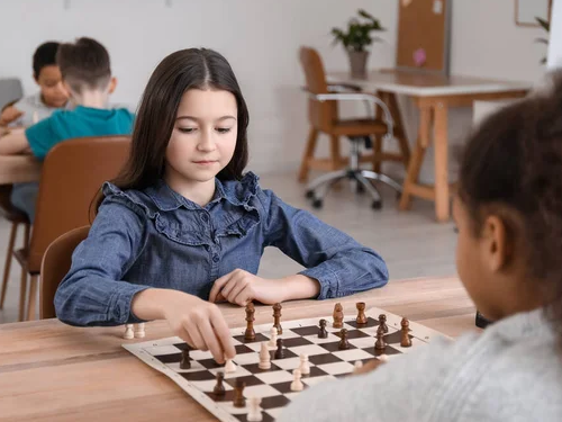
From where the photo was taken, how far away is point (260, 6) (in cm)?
720

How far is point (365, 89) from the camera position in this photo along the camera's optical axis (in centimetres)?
691

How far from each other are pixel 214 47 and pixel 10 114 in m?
3.21

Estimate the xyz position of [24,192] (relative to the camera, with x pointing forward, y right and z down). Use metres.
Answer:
(3.63, -0.98, -0.07)

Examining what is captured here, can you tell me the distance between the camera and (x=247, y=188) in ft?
6.41

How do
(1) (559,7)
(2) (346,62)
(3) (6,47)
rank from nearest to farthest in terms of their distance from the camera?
(1) (559,7) < (3) (6,47) < (2) (346,62)

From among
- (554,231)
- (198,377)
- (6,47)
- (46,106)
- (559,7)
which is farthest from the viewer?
(6,47)

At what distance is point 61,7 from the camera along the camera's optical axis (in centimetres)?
658

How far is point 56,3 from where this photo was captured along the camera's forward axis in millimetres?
6562

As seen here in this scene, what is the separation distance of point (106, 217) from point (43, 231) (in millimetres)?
1456

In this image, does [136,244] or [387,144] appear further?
[387,144]

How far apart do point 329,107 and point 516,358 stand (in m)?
5.50

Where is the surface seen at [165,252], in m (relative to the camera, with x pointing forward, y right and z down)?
(1.83, -0.22, 0.08)

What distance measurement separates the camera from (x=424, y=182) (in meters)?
7.19

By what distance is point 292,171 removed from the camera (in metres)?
7.52

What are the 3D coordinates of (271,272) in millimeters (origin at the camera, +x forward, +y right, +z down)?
(4641, -46, 300)

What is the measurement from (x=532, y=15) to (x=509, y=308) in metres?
5.60

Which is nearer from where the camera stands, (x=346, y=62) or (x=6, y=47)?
(x=6, y=47)

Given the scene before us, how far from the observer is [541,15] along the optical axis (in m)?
6.12

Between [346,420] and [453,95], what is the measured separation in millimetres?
5174

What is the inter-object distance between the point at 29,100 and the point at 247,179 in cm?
262

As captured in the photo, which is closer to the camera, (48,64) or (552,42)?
(552,42)

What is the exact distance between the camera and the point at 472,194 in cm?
90
